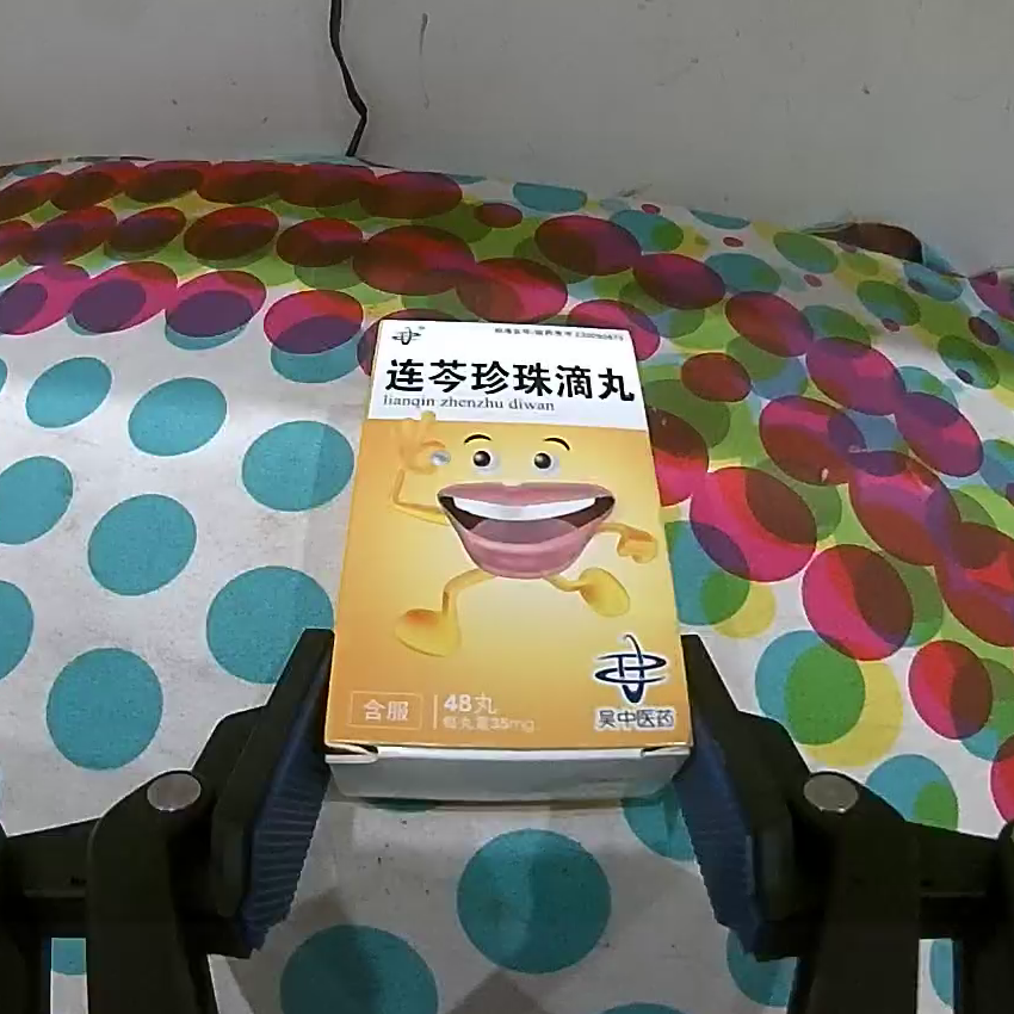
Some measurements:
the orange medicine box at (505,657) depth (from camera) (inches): 4
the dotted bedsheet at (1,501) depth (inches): 6
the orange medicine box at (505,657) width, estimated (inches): 2
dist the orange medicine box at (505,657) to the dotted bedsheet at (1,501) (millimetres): 124
